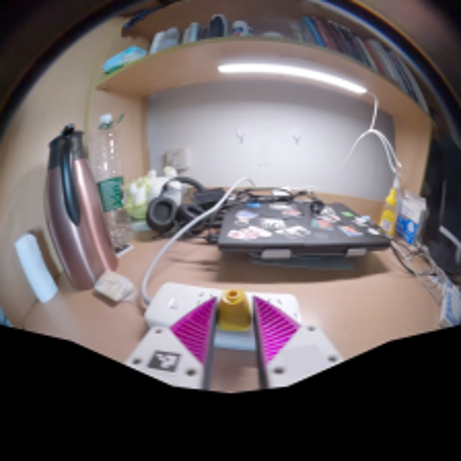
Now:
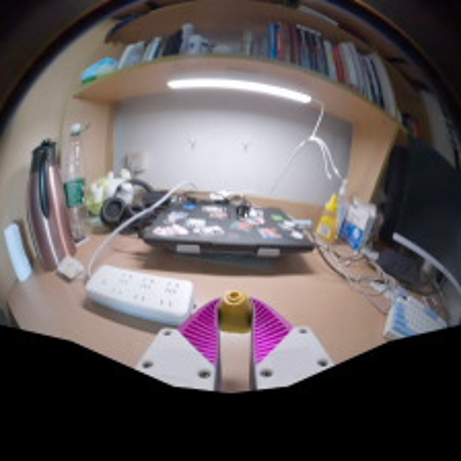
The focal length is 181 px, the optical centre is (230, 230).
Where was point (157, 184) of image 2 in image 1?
[207, 181]
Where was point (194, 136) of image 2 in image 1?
[241, 130]
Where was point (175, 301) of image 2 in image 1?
hidden
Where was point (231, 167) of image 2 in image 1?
[284, 162]
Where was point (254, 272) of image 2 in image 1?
[341, 275]
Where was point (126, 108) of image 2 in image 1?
[159, 103]
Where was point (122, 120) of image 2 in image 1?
[156, 116]
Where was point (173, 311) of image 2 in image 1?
hidden
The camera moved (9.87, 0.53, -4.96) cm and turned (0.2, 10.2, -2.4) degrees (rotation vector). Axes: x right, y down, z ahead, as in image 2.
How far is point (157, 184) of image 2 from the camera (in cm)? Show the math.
Same point in image 1: (207, 181)
Lens distortion: too large to triangulate
Estimated depth ≈ 74.6 cm
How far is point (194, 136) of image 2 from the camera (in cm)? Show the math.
Same point in image 1: (241, 130)
Lens distortion: too large to triangulate
Estimated depth ≈ 66.6 cm
